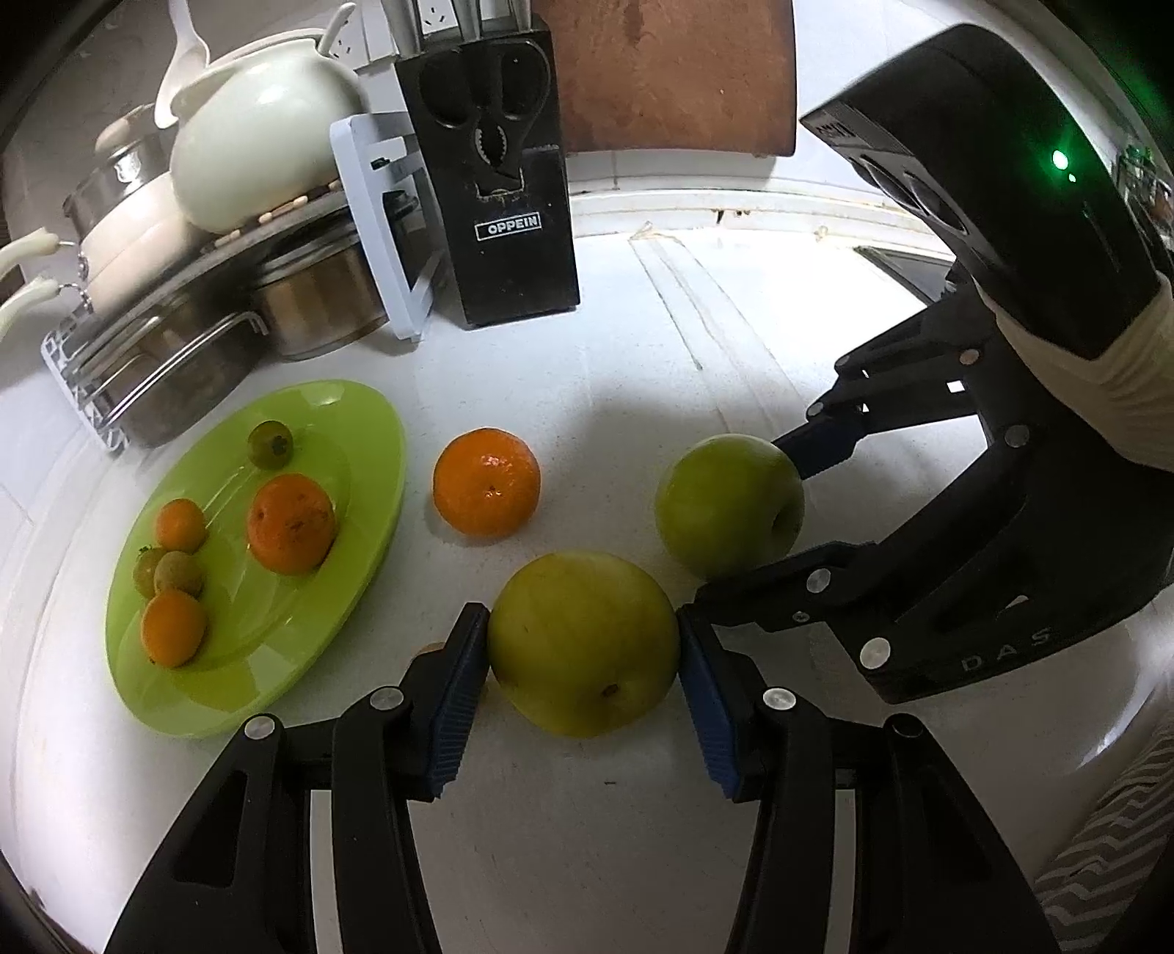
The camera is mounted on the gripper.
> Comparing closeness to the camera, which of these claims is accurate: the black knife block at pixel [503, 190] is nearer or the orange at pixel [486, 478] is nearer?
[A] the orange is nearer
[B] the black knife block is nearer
[A]
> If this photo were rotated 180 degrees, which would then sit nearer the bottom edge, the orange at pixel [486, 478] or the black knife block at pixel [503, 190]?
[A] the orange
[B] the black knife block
[B]
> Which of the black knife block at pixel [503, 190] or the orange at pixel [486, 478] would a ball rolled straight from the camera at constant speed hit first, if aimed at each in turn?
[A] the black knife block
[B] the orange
[B]
